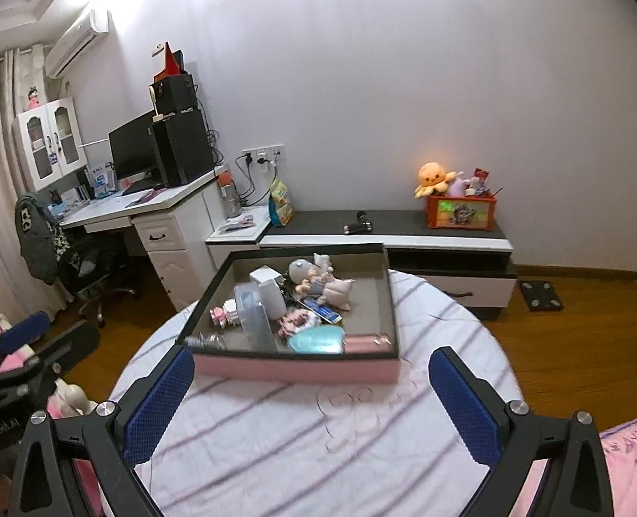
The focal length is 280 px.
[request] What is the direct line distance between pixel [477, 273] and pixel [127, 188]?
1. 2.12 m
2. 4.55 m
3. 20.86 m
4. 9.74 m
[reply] 1.
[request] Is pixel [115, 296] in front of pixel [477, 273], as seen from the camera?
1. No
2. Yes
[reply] 1.
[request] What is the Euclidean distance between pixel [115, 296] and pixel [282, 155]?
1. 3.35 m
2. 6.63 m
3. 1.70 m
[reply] 3.
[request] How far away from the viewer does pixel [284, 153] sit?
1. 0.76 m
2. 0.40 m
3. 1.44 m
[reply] 3.
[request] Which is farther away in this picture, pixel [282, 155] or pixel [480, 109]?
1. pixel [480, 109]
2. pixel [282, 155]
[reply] 2.
